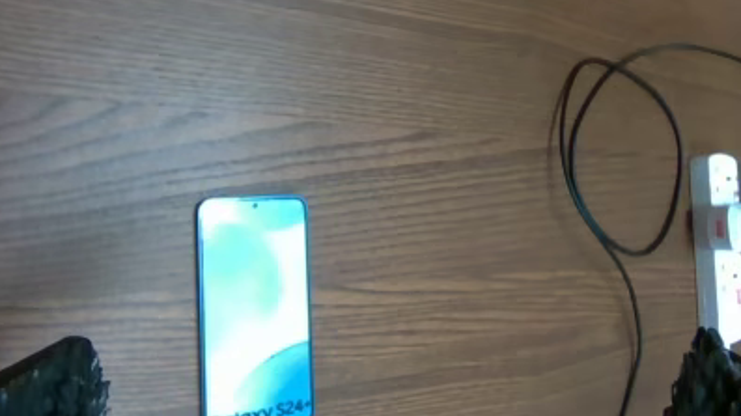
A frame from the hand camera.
Is the gripper going to be short of the phone seen at <254, 275> even after moving 160 millimeters in the direction it points? Write 1 for yes and 0 for no.
1
Lateral shift needed to align the end effector with the phone seen at <254, 275>? (Unit: mm) Count right as positive.
-97
